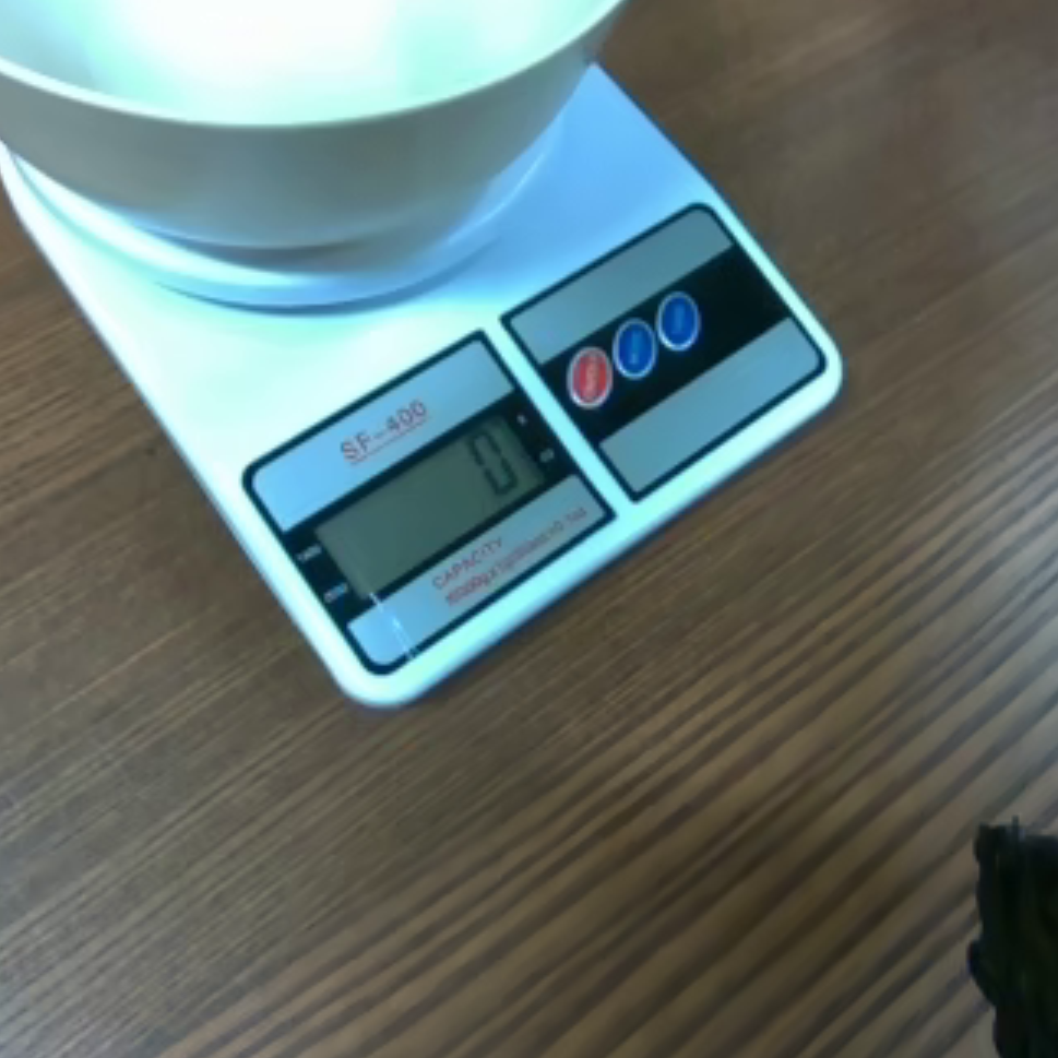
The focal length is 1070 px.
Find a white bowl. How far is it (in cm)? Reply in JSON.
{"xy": [280, 76], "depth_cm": 25.8}
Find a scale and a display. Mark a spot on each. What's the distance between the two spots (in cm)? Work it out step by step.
Scale: at (447, 437), depth ~ 24.6 cm
Display: at (411, 519), depth ~ 24.0 cm
Difference across the image ~ 2.0 cm
Depth difference = 24.6 - 24.0 = 0.6 cm
Distance = sqrt(difference across the image**2 + depth difference**2) = sqrt(2.0**2 + 0.6**2) = 2.1 cm
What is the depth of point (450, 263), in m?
0.255
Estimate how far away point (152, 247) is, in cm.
23.3
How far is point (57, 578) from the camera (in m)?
0.245
